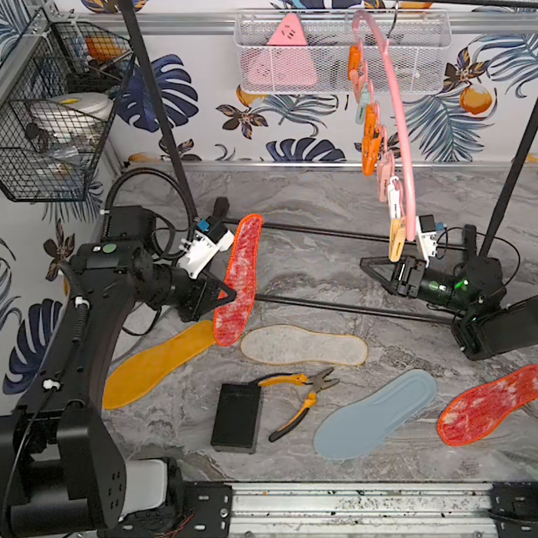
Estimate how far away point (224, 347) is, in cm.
93.1
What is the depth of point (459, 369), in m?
0.92
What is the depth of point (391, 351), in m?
0.93
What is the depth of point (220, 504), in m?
0.77
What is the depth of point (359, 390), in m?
0.89
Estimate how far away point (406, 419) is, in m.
0.85
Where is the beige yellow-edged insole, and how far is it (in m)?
(271, 345), 0.930 m
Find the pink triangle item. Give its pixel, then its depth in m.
(281, 63), 0.897 m
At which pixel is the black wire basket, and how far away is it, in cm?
(36, 125), 85.7 cm
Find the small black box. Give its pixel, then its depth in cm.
(234, 429), 80.8 cm
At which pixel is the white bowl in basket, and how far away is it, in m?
(76, 118), 0.813 m
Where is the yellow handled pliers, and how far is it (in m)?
(320, 380), 0.884 m
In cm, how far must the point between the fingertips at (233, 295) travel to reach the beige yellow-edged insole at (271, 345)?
17.7
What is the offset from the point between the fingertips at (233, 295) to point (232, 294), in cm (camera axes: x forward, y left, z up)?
-0.8, 0.1, 0.2
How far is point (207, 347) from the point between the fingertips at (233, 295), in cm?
19.1
